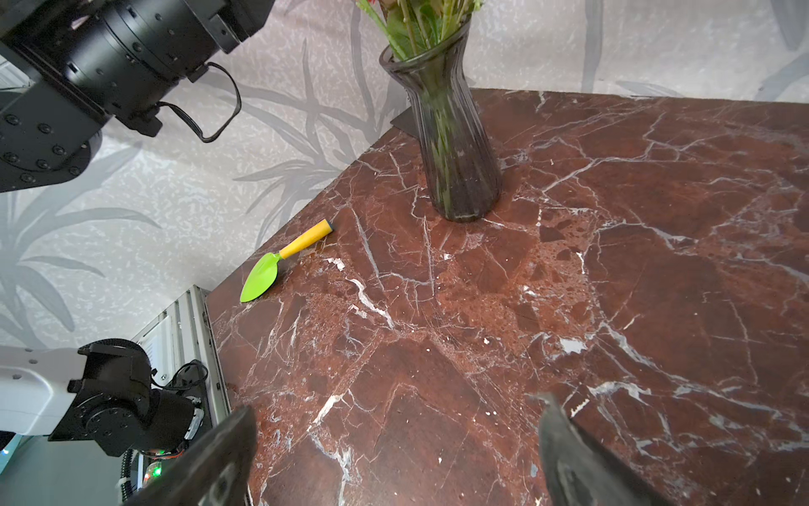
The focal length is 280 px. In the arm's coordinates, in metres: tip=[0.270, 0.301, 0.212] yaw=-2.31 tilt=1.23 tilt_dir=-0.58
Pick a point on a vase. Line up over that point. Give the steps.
Vase: pixel (464, 180)
Where the gripper would land: (497, 485)
Offset right in the image ≈ 0.036 m, after correcting for the viewing angle (in raw pixels, the point is left of the landing spot)
Offset up in the image ≈ 0.284 m
Image right, in the arm's axes = (cos(yaw), sin(yaw)) = (cos(-2.31), sin(-2.31)) = (-0.674, -0.739)
Image up, in the arm's axes = (-sin(yaw), cos(yaw)) = (0.739, -0.674)
Move = offset right * image right + offset up * image up = 0.036 * (-0.674, -0.739) + 0.284 * (0.739, -0.674) = (0.186, -0.218) m
Target = tip + move = (0.270, 0.301) + (0.186, -0.218) = (0.456, 0.083) m
Length of the move = sqrt(0.186^2 + (-0.218)^2) = 0.287 m
Lined up to begin with (within 0.02 m)? 0.287 >= 0.02, so no
